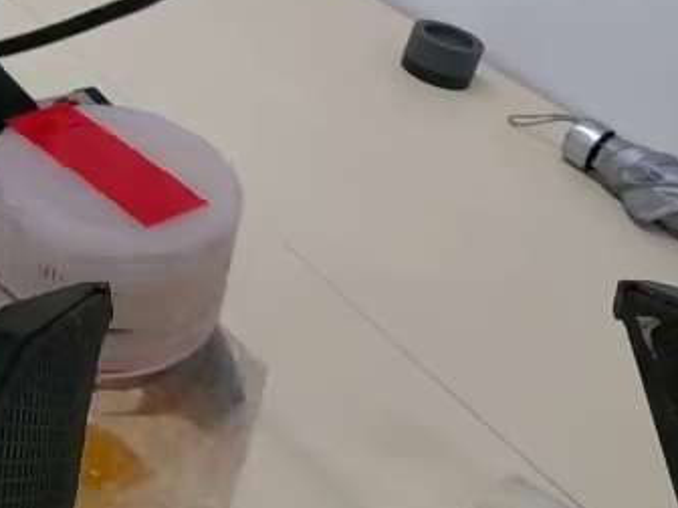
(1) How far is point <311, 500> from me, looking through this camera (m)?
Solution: 0.292
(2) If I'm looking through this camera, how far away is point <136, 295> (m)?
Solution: 0.114
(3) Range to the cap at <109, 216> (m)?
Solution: 0.114
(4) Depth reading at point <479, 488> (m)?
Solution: 0.323
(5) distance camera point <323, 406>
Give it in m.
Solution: 0.333
